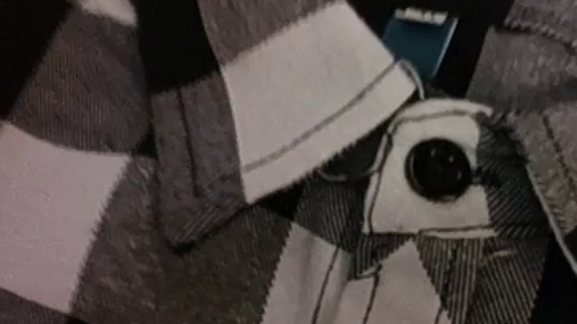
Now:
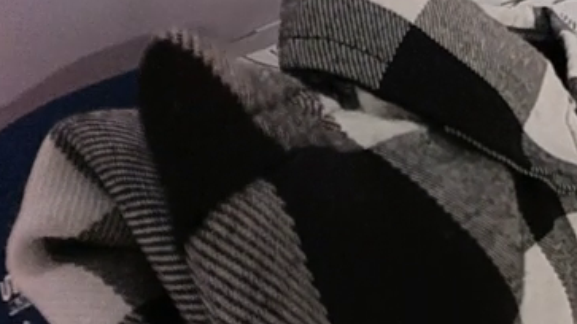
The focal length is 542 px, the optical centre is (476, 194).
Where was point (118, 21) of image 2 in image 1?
out of view
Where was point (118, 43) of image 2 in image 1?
out of view
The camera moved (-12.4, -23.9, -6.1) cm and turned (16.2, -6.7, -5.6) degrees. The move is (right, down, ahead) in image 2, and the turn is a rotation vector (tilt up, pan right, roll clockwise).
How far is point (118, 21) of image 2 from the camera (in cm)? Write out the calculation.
Same point in image 1: out of view, so can't triangulate
Estimated depth ≈ 26.6 cm
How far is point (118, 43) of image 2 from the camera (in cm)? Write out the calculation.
Same point in image 1: out of view, so can't triangulate
Estimated depth ≈ 28.1 cm
